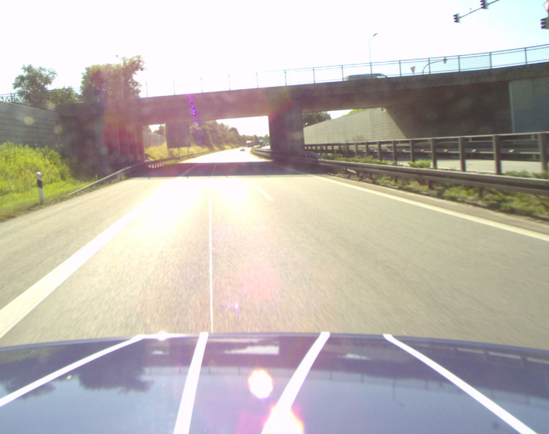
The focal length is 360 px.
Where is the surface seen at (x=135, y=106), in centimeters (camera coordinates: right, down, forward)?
(-1061, -828, 2492)

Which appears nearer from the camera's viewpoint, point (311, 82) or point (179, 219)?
point (179, 219)

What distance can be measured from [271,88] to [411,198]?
1739cm

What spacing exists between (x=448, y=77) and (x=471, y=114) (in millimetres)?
6971

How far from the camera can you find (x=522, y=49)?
28.0 metres

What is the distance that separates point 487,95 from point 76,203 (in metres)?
32.2

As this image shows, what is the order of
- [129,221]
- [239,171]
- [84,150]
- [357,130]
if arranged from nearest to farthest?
[129,221]
[239,171]
[84,150]
[357,130]

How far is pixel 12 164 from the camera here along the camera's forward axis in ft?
50.6

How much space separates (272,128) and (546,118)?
80.0 ft

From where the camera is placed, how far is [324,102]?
3256cm

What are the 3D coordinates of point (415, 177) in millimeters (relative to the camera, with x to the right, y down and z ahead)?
(4045, -1282, 11709)

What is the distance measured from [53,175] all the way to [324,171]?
15.1m

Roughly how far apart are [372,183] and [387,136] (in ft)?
121

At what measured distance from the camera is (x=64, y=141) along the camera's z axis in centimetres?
2489

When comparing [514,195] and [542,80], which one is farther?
[542,80]

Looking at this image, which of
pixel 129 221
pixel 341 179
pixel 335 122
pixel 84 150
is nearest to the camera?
pixel 129 221

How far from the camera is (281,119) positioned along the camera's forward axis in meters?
36.2

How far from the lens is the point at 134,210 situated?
950cm

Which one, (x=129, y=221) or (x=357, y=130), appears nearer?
(x=129, y=221)

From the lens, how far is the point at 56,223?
7.67m

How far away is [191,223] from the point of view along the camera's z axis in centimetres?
802

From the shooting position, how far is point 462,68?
92.6 ft

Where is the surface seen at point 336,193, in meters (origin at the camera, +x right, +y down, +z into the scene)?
(1.98, -0.87, 13.10)
